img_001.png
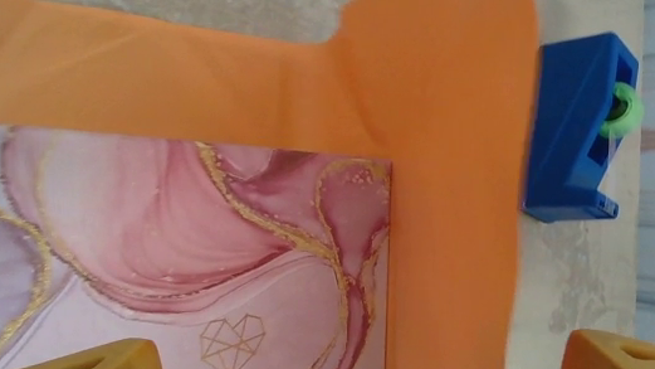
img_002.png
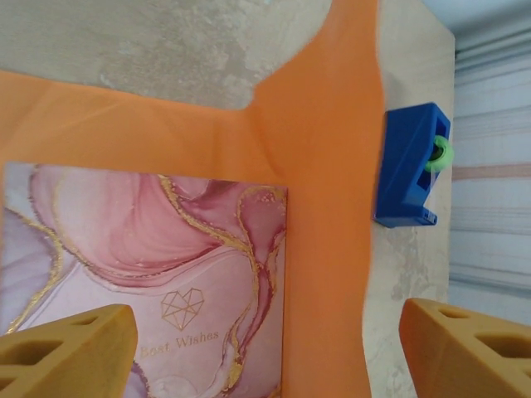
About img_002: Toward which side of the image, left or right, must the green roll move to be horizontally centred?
left
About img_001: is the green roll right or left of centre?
right
